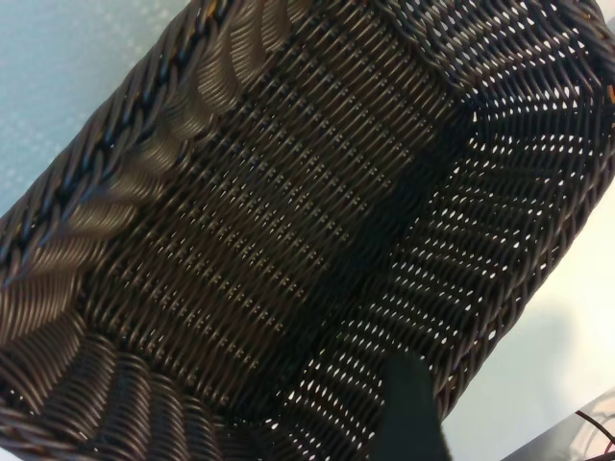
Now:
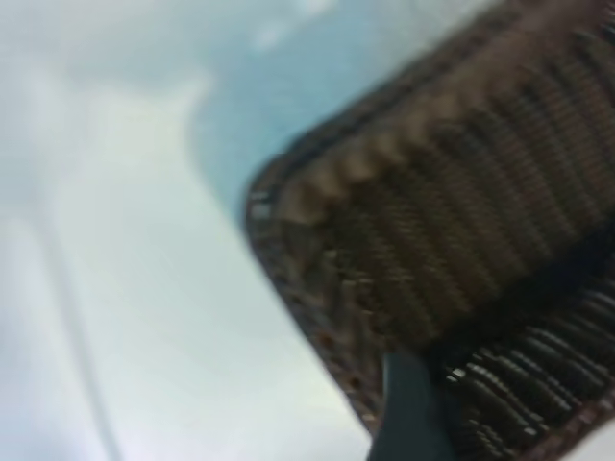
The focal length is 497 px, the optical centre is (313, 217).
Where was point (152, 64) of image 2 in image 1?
out of view
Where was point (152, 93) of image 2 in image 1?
out of view
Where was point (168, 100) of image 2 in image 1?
out of view
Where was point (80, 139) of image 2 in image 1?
out of view
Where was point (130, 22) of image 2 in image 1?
out of view
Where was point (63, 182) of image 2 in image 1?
out of view
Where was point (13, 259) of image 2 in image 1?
out of view
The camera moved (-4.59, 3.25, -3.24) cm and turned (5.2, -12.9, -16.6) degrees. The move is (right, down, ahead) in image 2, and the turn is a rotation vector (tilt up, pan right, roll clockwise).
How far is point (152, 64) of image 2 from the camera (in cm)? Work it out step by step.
Same point in image 1: out of view, so can't triangulate
Depth: about 24.6 cm
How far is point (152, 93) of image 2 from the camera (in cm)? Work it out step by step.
Same point in image 1: out of view, so can't triangulate
Depth: about 24.8 cm
